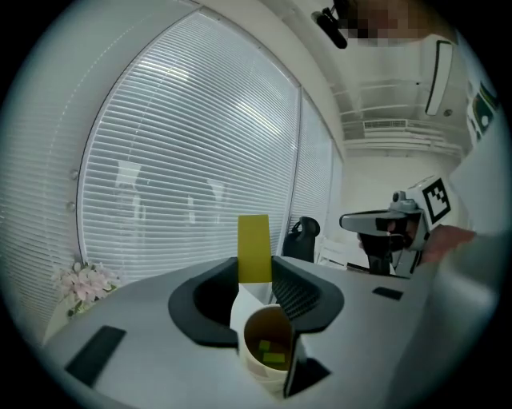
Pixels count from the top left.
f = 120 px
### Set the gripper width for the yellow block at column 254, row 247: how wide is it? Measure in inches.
1.2 in.

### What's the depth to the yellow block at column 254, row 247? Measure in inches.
4.2 in.

